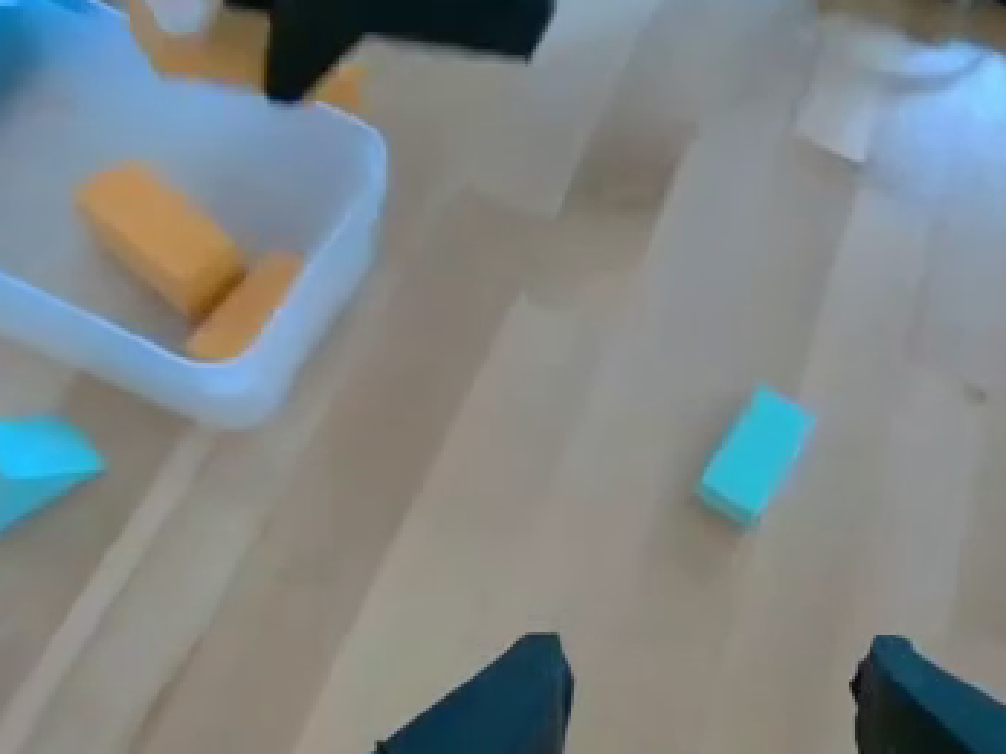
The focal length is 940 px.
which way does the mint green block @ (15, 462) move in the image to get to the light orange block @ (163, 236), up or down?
Up
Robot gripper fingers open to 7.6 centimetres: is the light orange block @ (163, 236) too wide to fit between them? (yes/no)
No
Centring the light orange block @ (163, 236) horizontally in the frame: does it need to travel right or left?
Right
